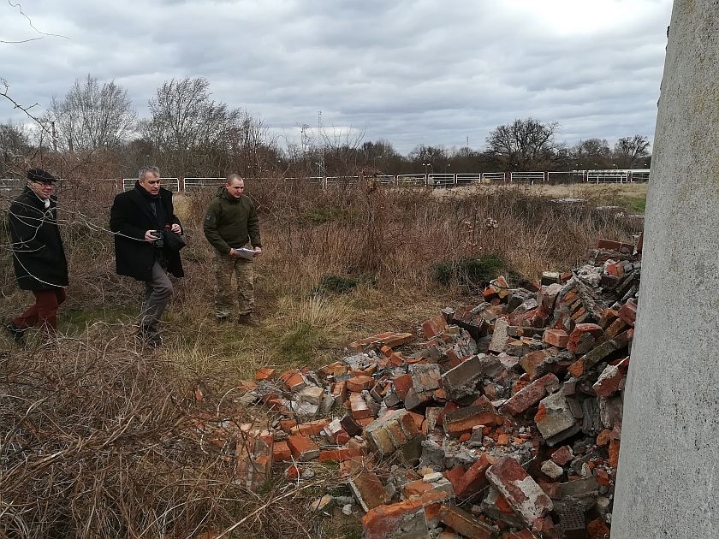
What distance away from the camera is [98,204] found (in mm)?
8477

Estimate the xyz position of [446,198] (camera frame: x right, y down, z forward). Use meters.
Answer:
(2.75, -2.26, 15.86)

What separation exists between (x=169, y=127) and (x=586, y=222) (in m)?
20.2

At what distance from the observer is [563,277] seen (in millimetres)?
7004

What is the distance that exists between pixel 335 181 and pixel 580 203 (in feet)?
28.9

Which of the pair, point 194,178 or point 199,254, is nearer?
point 199,254

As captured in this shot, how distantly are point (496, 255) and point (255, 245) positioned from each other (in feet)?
15.5

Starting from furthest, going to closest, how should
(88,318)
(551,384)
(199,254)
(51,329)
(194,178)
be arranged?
(194,178) > (199,254) > (88,318) > (51,329) > (551,384)

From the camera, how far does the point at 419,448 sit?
12.5 feet

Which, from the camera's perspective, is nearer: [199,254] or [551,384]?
[551,384]

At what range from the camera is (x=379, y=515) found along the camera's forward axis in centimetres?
274

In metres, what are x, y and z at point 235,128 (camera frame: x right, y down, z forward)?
(-3.66, -4.17, 14.87)

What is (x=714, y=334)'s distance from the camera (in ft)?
4.42

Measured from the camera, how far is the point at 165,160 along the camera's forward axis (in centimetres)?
2181

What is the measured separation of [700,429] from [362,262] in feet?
26.3

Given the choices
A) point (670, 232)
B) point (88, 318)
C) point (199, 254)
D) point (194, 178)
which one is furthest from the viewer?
point (194, 178)

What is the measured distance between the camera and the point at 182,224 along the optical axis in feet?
36.3

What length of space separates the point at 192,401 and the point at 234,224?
144 inches

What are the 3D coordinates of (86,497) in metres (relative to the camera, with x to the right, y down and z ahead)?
(-1.33, 1.11, 2.45)

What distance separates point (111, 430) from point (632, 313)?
11.3 ft

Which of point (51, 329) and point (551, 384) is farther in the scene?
point (51, 329)

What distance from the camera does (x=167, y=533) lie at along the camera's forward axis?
2.56 metres

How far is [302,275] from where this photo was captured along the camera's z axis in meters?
8.78
